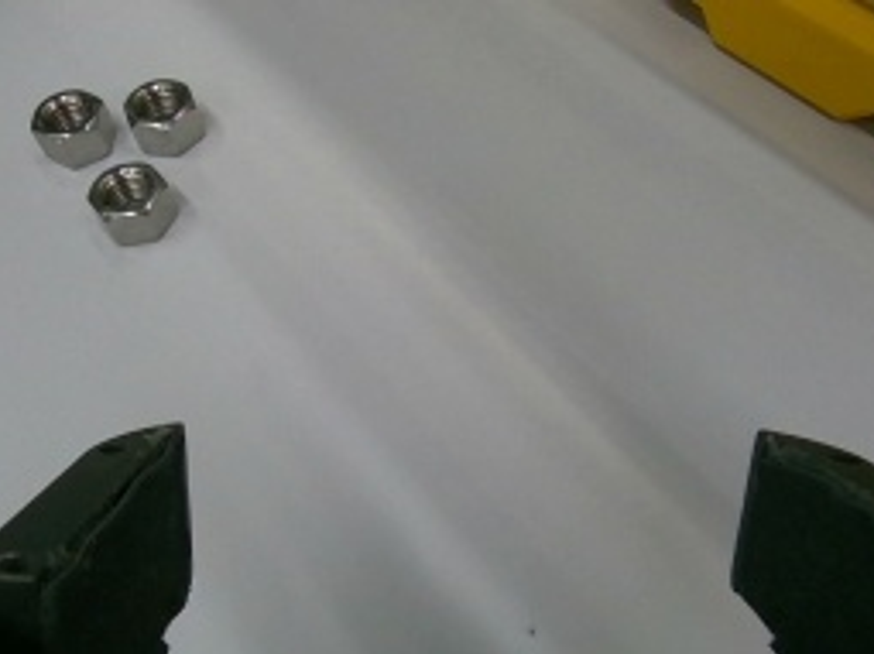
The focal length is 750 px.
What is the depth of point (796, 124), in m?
0.222
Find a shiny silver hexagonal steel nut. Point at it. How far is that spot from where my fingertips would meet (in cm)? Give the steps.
Where the fingertips would meet: at (448, 454), depth: about 11.2 cm
Shiny silver hexagonal steel nut: at (73, 128), depth: about 23.8 cm
Ahead = object depth - fingertip depth = 23.8 - 11.2 = 12.6 cm
Right of the fingertips: about -11.0 cm
Down from the fingertips: about -9.7 cm
Total distance = sqrt(ahead^2 + right^2 + down^2) = sqrt(12.6^2 + (-11.0)^2 + (-9.7)^2) = 19.3 cm
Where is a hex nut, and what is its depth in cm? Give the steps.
Location: (131, 196)
Opposite edges: (103, 173), (164, 234)
Span in pixels = sqrt((164 - 103)^2 + (234 - 173)^2) = 86 px
True span: about 2.6 cm
Distance = focal length * true span / span in pixels = 750 * 2.6 / 86 = 22.7 cm
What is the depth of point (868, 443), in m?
0.174
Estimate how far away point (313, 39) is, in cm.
25.6
